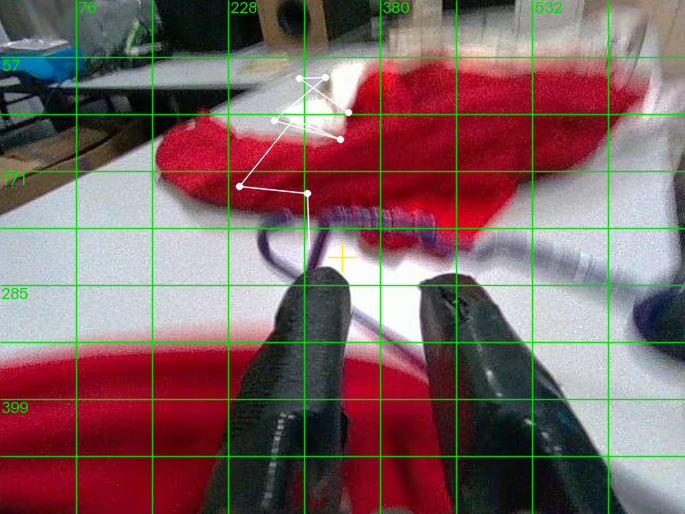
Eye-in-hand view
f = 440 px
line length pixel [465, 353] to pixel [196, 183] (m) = 0.43
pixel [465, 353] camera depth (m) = 0.07
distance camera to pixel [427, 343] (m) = 0.09
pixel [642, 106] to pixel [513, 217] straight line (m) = 0.25
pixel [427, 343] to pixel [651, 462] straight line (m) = 0.19
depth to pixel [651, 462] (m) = 0.20
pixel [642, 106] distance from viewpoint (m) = 0.48
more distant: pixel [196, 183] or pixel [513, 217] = pixel [196, 183]
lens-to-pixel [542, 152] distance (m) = 0.41
